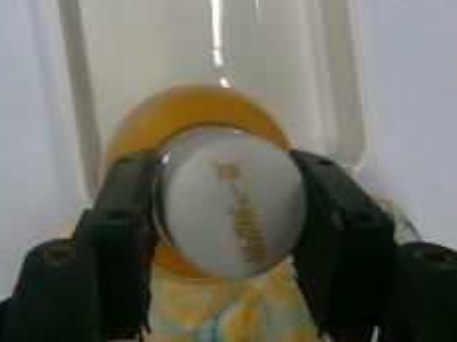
For the white cap, the width is 3 centimeters.
